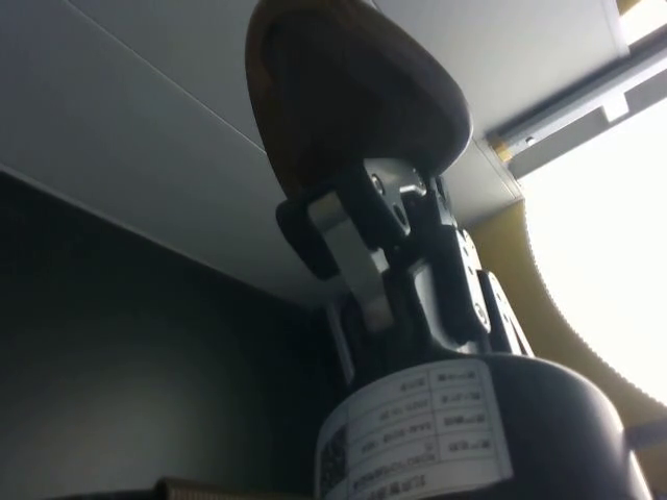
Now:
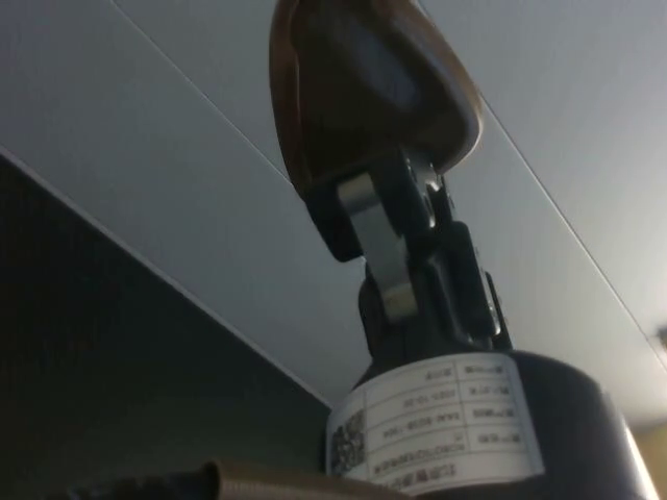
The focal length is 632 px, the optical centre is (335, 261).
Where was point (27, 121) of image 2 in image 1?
out of view
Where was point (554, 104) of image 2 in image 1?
out of view
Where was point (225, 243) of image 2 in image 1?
[39, 112]
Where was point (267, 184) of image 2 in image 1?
[74, 38]
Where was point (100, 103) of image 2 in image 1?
out of view
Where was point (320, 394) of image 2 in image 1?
[181, 251]
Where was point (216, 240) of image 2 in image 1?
[27, 110]
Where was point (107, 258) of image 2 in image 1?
out of view
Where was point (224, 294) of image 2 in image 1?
[52, 168]
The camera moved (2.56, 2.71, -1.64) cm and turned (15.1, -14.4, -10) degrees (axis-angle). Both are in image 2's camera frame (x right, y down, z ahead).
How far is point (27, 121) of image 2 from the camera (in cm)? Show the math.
Same point in image 1: out of view, so can't triangulate
Estimated depth ≈ 102.3 cm
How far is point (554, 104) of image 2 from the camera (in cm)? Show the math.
Same point in image 1: out of view, so can't triangulate
Estimated depth ≈ 92.3 cm
